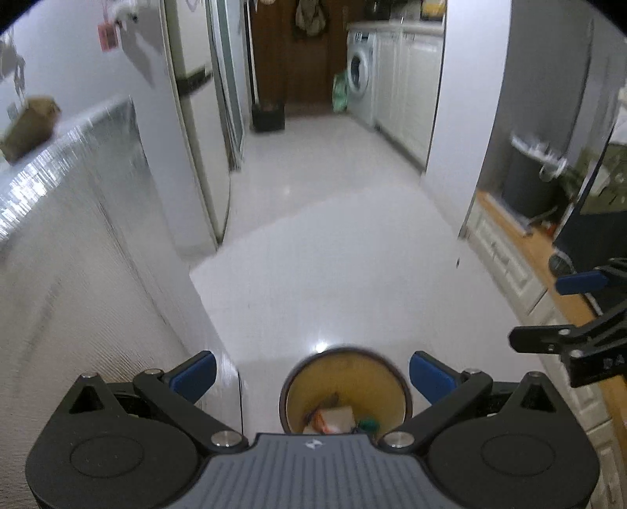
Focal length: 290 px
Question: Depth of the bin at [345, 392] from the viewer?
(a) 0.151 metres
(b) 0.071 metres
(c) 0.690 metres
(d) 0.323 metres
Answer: (c)

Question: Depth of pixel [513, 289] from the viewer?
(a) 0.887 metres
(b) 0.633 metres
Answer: (a)

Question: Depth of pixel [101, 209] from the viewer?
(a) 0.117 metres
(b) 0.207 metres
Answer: (b)

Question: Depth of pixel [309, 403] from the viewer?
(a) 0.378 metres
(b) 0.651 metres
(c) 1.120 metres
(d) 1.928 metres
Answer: (b)

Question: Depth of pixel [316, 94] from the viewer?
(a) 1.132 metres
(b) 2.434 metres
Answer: (b)

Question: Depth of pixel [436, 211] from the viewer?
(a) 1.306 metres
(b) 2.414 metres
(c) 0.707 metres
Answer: (a)

